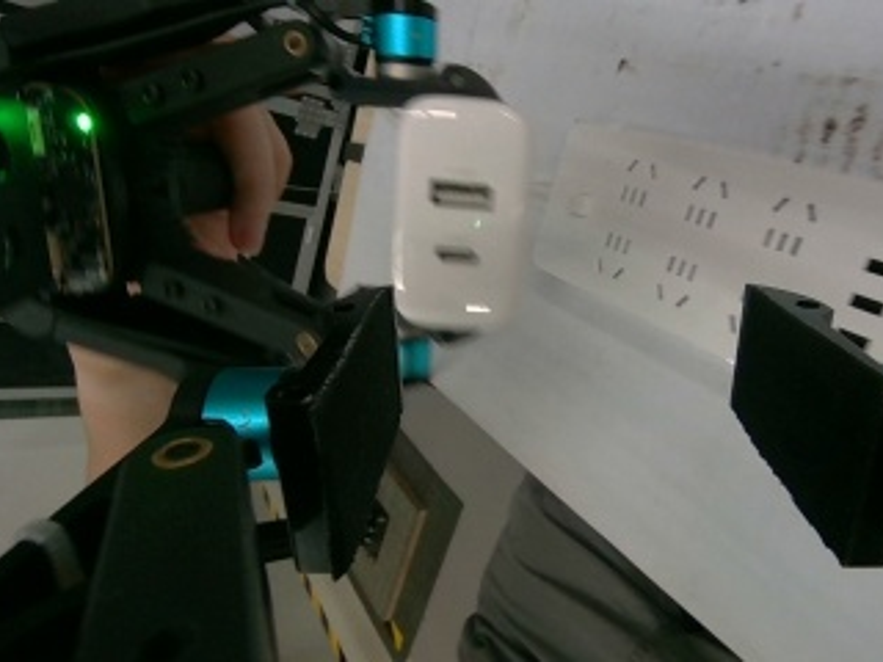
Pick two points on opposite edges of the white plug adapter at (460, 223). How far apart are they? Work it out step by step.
True size ≈ 5.6 cm
Edge pixels: (460, 97), (460, 332)
Size in pixels = 332 - 97 = 235 px
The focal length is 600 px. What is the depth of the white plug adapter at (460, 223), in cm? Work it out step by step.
Distance from the camera = focal length × true size / size in pixels = 600 × 5.6 / 235 = 14.3 cm
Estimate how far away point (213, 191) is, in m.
0.18
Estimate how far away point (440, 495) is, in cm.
138.3
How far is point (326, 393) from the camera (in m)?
0.07
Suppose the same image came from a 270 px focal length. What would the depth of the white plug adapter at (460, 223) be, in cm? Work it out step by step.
Distance from the camera = focal length × true size / size in pixels = 270 × 5.6 / 235 = 6.4 cm
